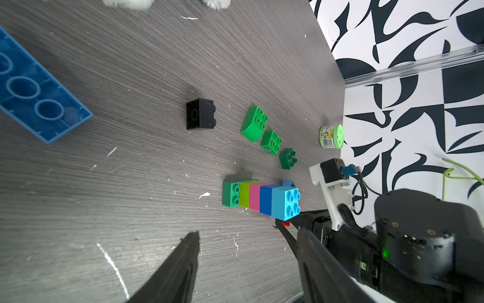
Estimate how much forward motion is left before the fingertips draw even with the small blue brick @ (266, 190).

Looks like 4.1 inches.

To get my fingers lined up with the small blue brick @ (266, 190), which way and how far do I move sideways?

It's 1.0 inches to the right.

